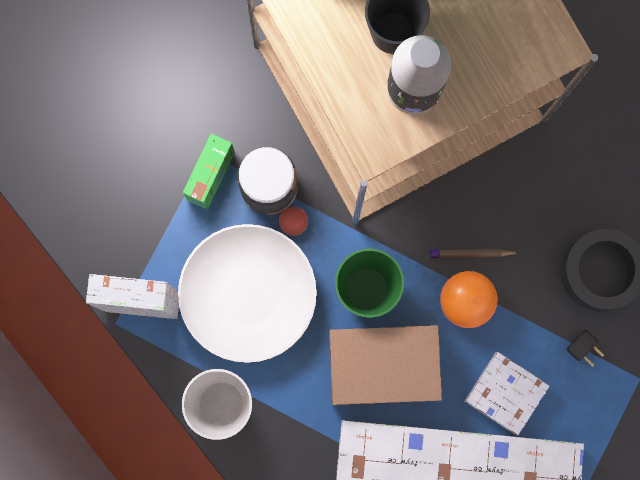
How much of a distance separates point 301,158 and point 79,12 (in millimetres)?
373

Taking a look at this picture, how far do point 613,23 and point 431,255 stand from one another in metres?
0.417

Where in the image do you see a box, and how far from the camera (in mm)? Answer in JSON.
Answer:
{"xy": [385, 365], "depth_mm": 1916}

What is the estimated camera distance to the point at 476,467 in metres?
1.928

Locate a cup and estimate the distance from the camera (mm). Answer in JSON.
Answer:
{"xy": [395, 21], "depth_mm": 1664}

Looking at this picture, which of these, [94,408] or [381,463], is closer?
[381,463]

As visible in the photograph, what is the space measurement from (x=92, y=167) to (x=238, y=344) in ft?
1.046

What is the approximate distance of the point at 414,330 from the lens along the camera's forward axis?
192.1 centimetres

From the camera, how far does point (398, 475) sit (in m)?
1.926

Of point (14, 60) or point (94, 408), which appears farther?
point (94, 408)

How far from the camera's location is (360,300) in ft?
6.570

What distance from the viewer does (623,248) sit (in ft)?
6.490

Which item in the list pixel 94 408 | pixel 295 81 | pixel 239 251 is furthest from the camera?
pixel 94 408

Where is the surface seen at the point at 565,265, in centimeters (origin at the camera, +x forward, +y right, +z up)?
(197.5, 33.0, -3.4)

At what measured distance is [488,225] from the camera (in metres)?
2.019

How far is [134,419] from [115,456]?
8.1 cm

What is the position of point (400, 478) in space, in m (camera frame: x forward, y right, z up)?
(1.926, 0.106, -0.313)

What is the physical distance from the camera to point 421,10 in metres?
1.604

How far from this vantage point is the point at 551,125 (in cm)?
203.5
